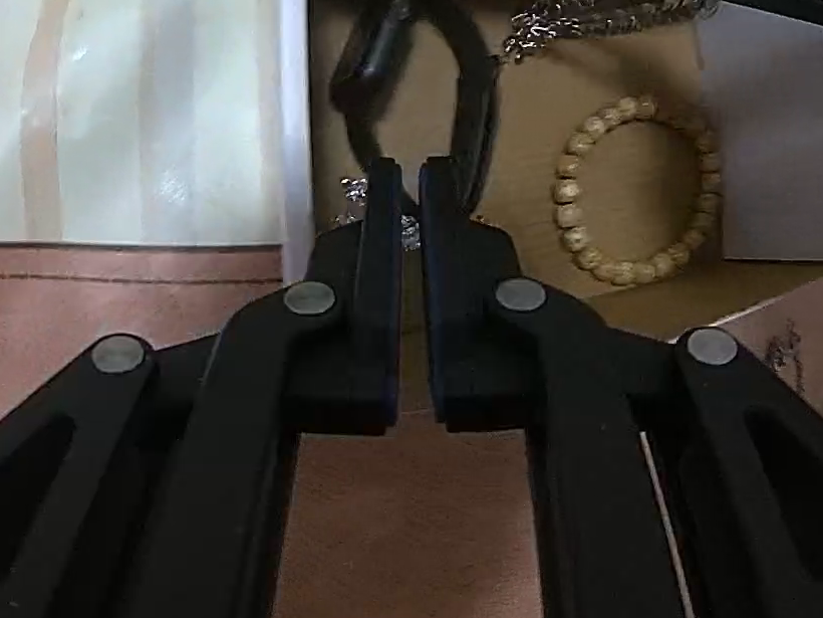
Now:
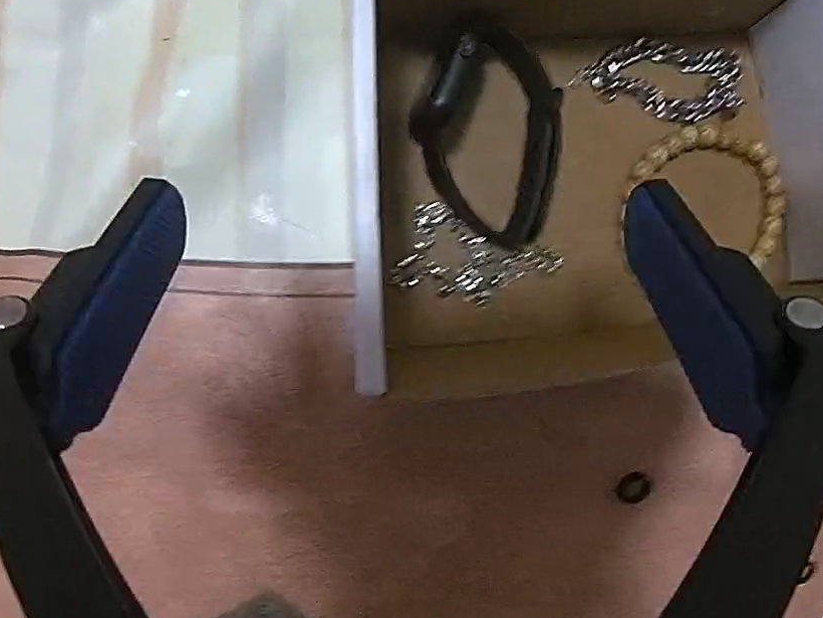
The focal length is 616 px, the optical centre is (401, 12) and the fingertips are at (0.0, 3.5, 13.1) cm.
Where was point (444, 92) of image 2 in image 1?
[374, 59]
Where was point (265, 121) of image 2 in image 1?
[172, 85]
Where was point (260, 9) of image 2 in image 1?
out of view
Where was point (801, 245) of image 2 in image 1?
[736, 224]
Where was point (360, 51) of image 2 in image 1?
[289, 11]
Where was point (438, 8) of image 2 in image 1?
out of view
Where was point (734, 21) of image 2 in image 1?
out of view
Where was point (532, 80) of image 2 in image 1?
[466, 45]
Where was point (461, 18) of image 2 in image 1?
out of view
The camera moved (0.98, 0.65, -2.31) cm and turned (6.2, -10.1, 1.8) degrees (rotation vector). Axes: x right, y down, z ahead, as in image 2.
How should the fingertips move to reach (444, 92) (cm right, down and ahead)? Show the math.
Same point in image 1: (374, 59)
Lens distortion: small
Corrected for the turn = (374, 59) rotated by (-6.2, 10.1, -1.8) degrees = (486, 127)
Disparity in x = 486 - 444 = 42 px
Pixels from centre = 486 - 401 = 85 px
Depth = (focal length * move right - pixels from centre * move ahead) / disparity = (616 * 0.98 - 85 * (-2.31)) / 42 = (603.68 - (-196.35)) / 42 = 800.03 / 42 = 19.0 cm
Right of the camera = (x - centre x) * depth / focal length = (444 - 401) * 19.0 / 616 = 1.3 cm
Down from the camera = (y - centre y) * depth / focal length = (92 - 12) * 19.0 / 616 = 2.5 cm
Offset = (right, down, depth) - fingertips = (1.3, 2.5, 19.0) - (0.0, 3.5, 13.1) = (1.3, -1.0, 5.9) cm
Between the fingers? no
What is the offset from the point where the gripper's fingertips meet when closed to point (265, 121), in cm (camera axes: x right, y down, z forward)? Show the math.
Same point in image 1: (172, 85)
Lens distortion: small
Corrected for the turn = (172, 85) rotated by (-6.2, 10.1, -1.8) degrees = (289, 154)
Disparity in y = 154 - 121 = 33 px
Pixels from centre = 154 - 12 = 142 px
Depth = (focal length * move down - pixels from centre * move ahead) / disparity = (616 * 0.65 - 142 * (-2.31)) / 33 = (400.4 - (-328.02)) / 33 = 728.42 / 33 = 22.1 cm
Right of the camera ≈ -5.0 cm
Down from the camera ≈ 4.0 cm
Offset = (right, down, depth) - fingertips = (-5.0, 4.0, 22.1) - (0.0, 3.5, 13.1) = (-5.0, 0.5, 9.0) cm
Between the fingers? no
